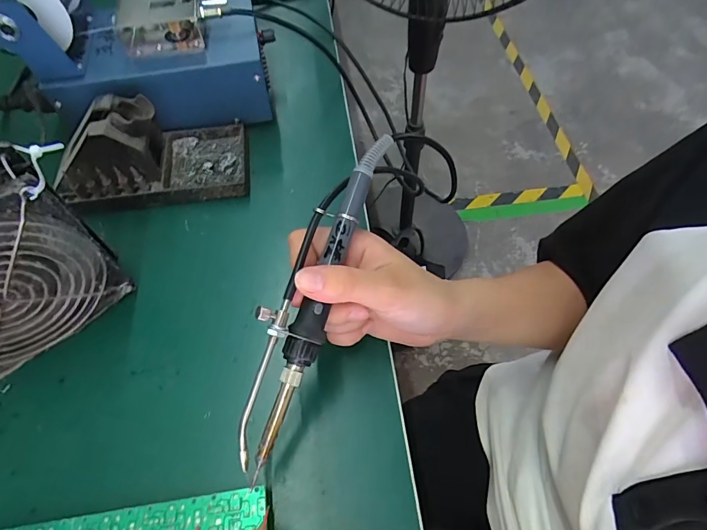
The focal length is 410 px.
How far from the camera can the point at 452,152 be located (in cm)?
143.0

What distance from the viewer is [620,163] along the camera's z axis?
141.1 centimetres

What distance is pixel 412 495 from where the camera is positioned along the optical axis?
243mm

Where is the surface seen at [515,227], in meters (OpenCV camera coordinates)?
(0.501, -0.116, 1.277)

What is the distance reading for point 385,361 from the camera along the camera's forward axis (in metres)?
0.28

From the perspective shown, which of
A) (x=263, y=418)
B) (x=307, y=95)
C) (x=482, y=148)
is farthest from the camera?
(x=482, y=148)

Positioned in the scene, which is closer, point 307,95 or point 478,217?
point 307,95

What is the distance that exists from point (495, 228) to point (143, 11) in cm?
111.4

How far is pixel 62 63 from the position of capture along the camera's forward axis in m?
0.32

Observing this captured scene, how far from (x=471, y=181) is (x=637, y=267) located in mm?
1160

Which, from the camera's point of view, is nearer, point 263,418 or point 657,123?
point 263,418

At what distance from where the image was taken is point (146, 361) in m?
0.28

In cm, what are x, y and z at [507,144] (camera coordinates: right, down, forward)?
(54.8, -43.0, 147.6)

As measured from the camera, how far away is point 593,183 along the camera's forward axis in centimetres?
137.8

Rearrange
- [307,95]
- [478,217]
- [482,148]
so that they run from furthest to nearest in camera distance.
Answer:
[482,148] > [478,217] > [307,95]

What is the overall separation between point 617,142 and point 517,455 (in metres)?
1.48

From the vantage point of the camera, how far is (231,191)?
35.5 centimetres

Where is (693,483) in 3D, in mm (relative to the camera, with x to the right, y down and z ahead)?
(162, 104, 197)

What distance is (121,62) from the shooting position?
35.1cm

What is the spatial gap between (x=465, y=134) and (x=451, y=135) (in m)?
0.06

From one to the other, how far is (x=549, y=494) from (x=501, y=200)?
113.0 cm

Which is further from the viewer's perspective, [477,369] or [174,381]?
[477,369]

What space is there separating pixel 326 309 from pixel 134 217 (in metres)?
0.22
